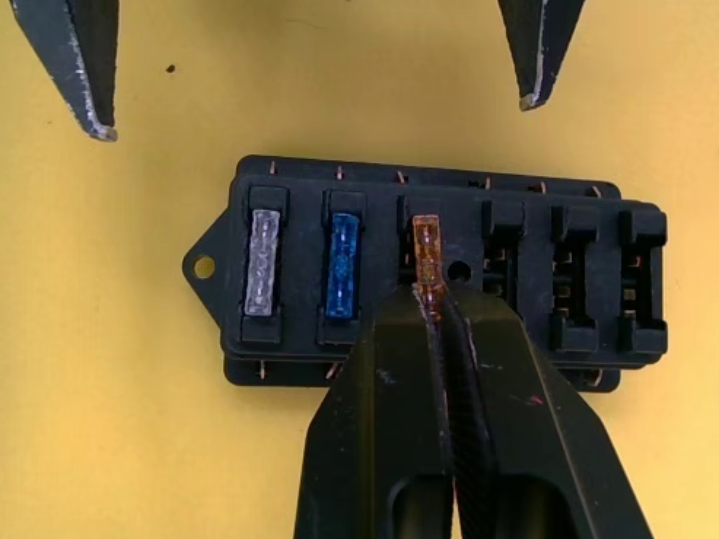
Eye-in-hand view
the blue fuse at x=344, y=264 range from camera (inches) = 4
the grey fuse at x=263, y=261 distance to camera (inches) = 4
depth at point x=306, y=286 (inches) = 4
